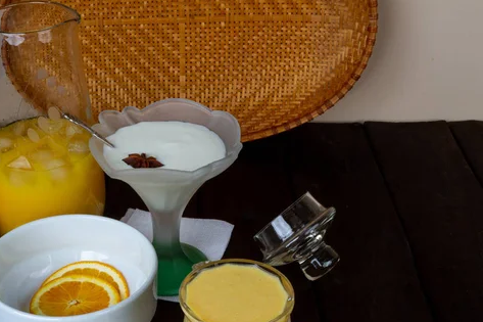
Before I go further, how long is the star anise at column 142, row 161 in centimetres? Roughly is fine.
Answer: 3 cm
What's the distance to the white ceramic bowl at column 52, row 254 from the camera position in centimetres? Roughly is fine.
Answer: 103 cm
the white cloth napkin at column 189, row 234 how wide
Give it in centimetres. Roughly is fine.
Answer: 10 cm
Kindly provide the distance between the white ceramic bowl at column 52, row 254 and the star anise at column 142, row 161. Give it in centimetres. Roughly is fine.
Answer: 12 cm
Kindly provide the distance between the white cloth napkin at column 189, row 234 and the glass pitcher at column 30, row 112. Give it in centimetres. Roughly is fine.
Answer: 19 cm
